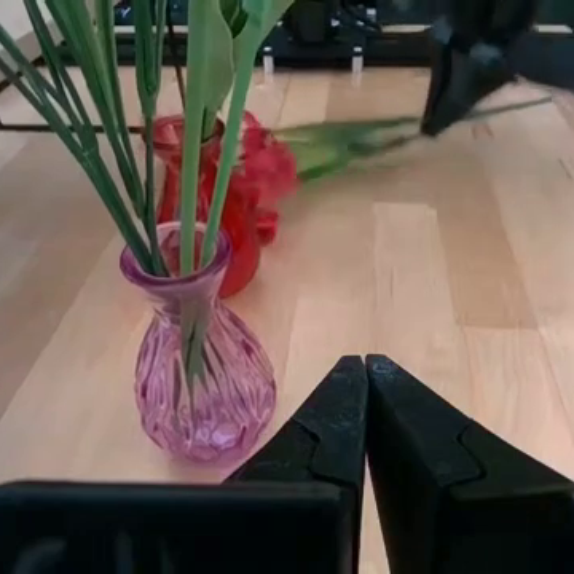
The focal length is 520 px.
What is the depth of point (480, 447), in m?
0.07
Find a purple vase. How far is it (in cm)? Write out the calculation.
Pixel: (206, 415)
Opposite edges: (137, 360), (257, 340)
Apparent size = √((257 − 137)² + (360 − 340)²) = 122 px
Real size ≈ 5.0 cm
Distance = focal length × real size ÷ apparent size = 520 × 5.0 ÷ 122 = 21.3 cm
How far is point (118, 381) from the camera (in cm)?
28.1
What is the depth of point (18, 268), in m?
0.36
